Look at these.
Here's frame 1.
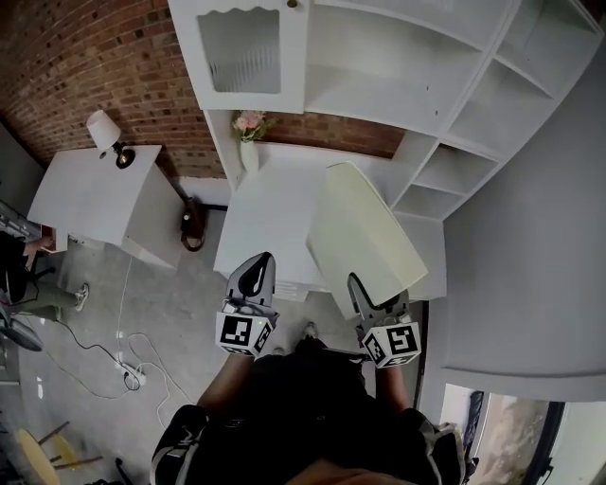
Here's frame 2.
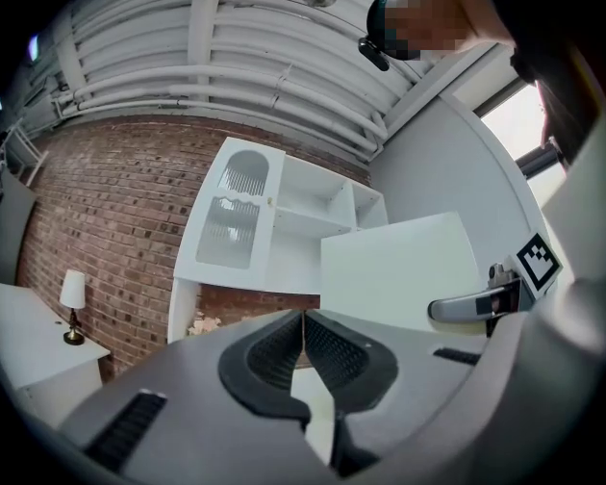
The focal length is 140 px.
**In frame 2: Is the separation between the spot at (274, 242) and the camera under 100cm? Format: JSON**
{"estimate": true}

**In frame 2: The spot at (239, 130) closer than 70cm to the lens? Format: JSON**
{"estimate": false}

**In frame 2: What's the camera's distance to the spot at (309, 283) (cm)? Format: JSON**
{"estimate_cm": 78.9}

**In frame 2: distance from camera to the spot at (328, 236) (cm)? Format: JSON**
{"estimate_cm": 82.9}

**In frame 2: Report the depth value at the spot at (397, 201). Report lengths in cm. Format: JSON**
{"estimate_cm": 115.4}

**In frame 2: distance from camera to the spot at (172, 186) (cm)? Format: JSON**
{"estimate_cm": 69.4}

